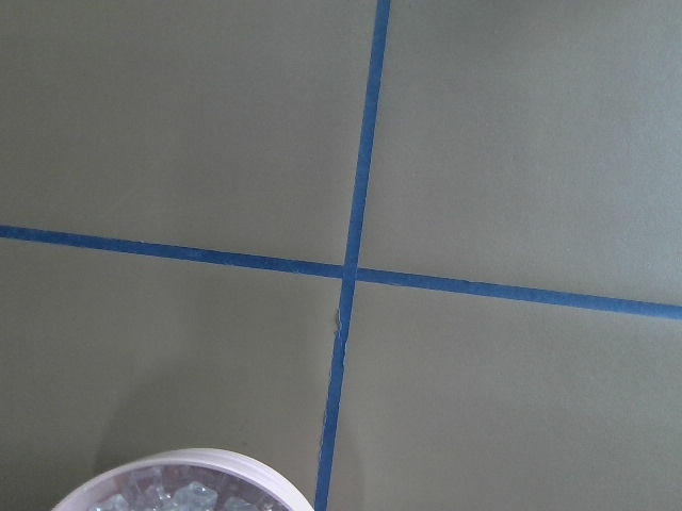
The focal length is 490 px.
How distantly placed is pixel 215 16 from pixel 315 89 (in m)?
0.100

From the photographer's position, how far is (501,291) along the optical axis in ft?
1.219

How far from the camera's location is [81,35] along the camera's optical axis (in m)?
0.394

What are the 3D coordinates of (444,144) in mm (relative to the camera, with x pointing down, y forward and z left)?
(-84, 377, -78)

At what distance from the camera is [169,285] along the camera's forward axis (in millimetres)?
384

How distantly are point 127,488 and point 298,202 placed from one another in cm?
23.2

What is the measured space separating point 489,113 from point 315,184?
5.65 inches

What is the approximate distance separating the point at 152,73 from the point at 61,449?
0.304 metres

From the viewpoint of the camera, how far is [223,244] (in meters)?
0.383

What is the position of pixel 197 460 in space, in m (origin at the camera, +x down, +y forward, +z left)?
(0.118, 0.282, 0.083)

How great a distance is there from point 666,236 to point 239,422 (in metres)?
0.351

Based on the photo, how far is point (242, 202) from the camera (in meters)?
0.383

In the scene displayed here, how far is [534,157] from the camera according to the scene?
1.226 ft

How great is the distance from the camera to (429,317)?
0.373 metres

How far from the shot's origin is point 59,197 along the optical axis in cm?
39.0

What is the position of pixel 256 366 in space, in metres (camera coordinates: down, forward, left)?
(0.087, 0.378, 0.066)

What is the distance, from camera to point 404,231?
14.82 inches

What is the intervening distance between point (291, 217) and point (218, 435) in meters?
0.177
